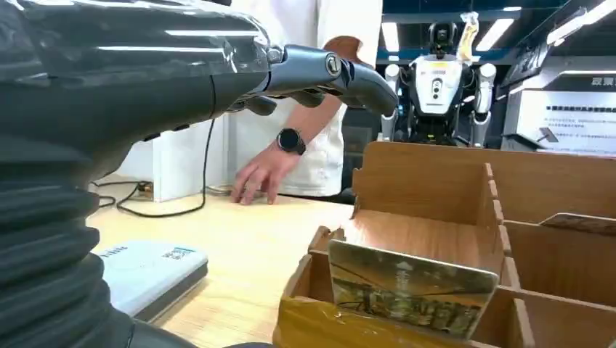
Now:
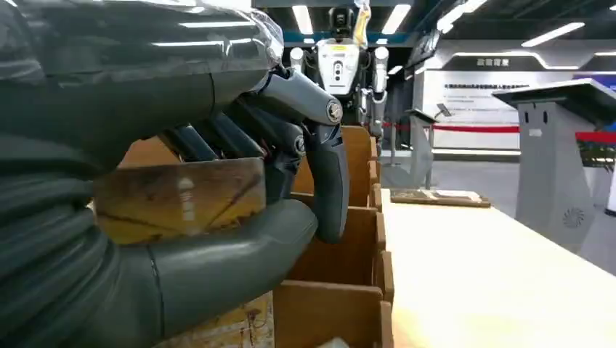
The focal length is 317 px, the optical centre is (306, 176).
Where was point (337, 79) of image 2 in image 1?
[435, 97]
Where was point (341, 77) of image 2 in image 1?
[440, 95]
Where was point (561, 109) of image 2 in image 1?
out of view
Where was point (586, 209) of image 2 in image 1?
out of view
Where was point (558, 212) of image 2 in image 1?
out of view
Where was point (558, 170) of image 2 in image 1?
out of view
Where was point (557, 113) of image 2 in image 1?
out of view
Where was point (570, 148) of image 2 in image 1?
out of view
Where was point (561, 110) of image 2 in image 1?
out of view
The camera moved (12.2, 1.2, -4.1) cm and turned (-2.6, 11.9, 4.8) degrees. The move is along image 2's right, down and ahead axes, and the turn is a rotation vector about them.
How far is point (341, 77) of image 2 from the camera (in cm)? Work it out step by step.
In image 1: (440, 95)
Lens distortion: small
Without the rotation = (440, 95) rotated by (2.6, -11.9, -4.8) degrees = (362, 77)
Parallax in x = 362 - 341 = 21 px
Pixels from centre = 362 - 306 = 56 px
Depth = (focal length * move right - pixels from centre * move ahead) / parallax = (317 * 12.2 - 56 * (-4.1)) / 21 = (3867.4 - (-229.6)) / 21 = 4097 / 21 = 195.1 cm
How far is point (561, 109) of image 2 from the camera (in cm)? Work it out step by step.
In image 1: out of view, so can't triangulate
Estimated depth ~ 112.4 cm
